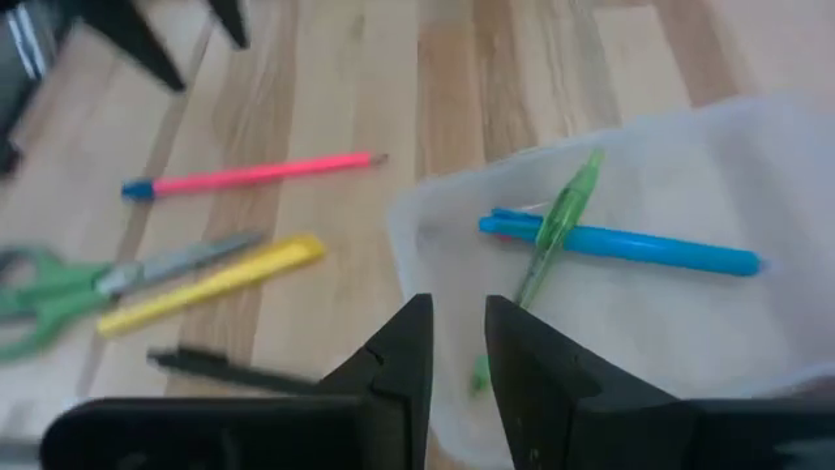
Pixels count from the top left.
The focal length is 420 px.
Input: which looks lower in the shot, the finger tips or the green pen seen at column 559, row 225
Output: the finger tips
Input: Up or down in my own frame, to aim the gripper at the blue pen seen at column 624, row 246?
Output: down
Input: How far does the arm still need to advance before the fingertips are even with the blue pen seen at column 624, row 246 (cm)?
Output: approx. 10.1 cm
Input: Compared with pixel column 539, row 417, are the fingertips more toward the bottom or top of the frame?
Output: top
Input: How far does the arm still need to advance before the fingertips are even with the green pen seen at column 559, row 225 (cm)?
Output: approx. 10.9 cm
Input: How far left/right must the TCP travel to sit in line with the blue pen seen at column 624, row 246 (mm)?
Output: right 92 mm
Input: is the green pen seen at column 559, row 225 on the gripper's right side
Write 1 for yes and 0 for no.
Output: 1
